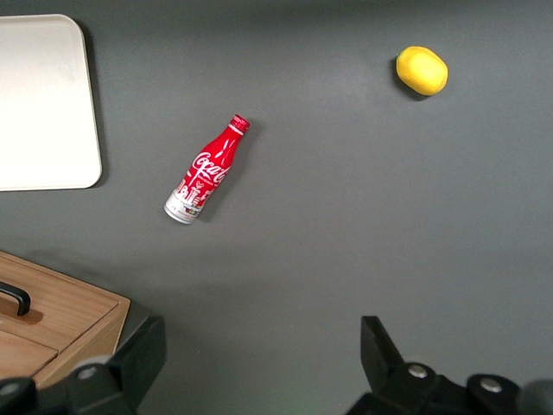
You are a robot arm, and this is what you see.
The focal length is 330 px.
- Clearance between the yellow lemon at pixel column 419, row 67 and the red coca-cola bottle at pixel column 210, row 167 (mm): 237 mm
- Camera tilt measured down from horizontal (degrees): 79 deg
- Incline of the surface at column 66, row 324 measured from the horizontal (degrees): 86 deg
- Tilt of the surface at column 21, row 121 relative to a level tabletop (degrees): 1 deg
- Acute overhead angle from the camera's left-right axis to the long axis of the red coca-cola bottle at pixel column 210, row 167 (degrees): 53 deg
